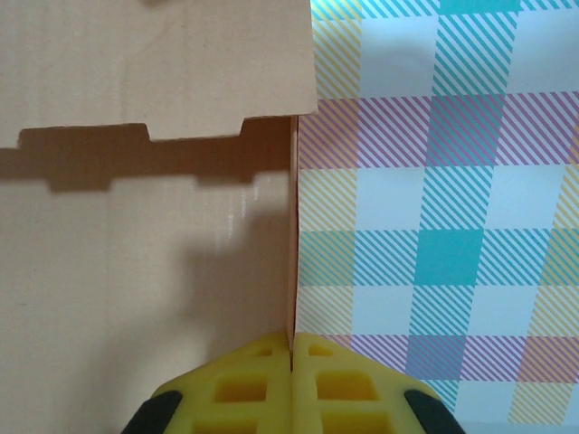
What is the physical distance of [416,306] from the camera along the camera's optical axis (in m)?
0.535

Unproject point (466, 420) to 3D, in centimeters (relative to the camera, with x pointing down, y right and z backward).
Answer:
(35.0, 31.3, -60.8)

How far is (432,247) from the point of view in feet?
1.645

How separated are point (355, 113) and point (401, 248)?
0.653ft

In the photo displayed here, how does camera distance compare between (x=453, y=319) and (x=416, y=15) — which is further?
(x=453, y=319)

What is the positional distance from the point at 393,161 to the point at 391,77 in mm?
103

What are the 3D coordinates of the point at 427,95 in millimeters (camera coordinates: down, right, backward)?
(-151, 175, -435)

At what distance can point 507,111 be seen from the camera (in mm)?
437

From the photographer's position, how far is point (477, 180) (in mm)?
467

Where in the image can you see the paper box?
(137, 272)

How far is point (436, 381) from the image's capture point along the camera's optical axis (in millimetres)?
582

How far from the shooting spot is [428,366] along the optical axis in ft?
1.877

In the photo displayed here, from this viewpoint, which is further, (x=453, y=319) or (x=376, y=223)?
(x=453, y=319)

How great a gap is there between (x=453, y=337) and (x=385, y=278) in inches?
6.10

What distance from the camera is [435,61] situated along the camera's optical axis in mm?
422

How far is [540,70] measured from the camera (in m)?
0.420

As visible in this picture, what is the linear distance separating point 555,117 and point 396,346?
1.269 feet
